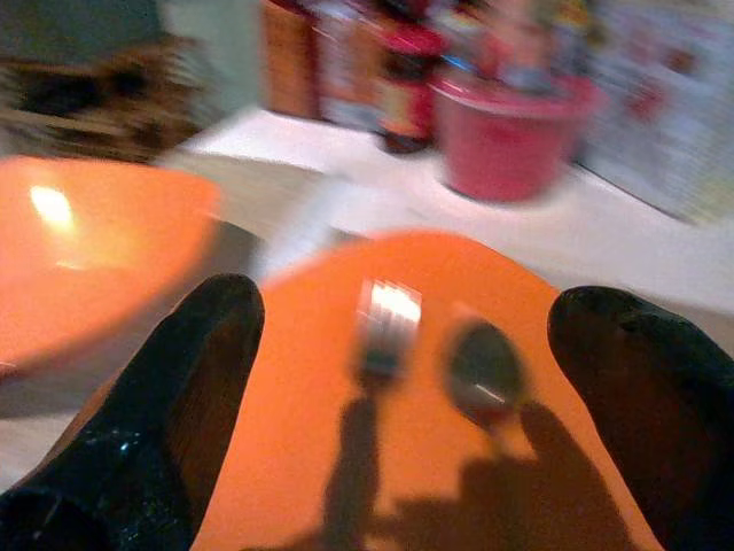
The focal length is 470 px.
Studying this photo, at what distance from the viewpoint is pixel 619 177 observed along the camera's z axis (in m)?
0.395

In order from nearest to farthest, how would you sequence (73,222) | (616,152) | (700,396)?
(700,396), (73,222), (616,152)

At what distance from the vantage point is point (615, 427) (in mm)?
83

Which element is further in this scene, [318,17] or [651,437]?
[318,17]

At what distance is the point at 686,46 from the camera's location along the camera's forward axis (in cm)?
32.5

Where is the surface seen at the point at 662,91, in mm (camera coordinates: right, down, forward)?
(221, -135, 345)

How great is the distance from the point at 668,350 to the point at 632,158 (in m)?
0.367

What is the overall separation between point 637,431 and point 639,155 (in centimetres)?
36.4

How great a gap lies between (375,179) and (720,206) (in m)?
0.284

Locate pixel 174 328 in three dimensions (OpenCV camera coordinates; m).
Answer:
(-0.031, 0.009, 0.074)

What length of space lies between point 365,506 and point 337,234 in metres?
0.242

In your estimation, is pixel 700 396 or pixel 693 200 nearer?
pixel 700 396

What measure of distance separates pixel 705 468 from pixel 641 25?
15.40 inches

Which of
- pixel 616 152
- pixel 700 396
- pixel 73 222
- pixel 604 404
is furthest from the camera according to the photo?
pixel 616 152

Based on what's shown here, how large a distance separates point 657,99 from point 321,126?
361 millimetres

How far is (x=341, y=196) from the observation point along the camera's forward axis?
431 millimetres

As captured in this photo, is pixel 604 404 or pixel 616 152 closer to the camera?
pixel 604 404

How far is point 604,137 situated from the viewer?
39.8 centimetres

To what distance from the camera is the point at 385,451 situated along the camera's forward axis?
17.9 cm

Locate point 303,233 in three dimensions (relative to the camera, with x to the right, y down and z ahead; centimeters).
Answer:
(-5.1, -3.0, 37.0)

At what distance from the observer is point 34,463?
19.3 cm

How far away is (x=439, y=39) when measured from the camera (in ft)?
1.393

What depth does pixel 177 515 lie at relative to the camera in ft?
0.208
